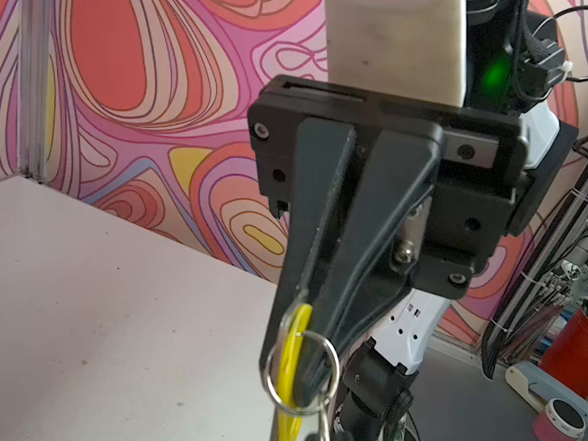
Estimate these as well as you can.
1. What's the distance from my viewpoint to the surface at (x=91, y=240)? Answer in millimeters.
773 millimeters
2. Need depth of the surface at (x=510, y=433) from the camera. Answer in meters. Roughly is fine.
0.66 meters
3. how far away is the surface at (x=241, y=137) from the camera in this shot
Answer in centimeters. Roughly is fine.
79 centimeters
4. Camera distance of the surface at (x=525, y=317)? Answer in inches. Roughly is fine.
30 inches
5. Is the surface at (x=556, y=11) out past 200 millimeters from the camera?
Yes
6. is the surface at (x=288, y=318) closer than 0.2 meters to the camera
Yes
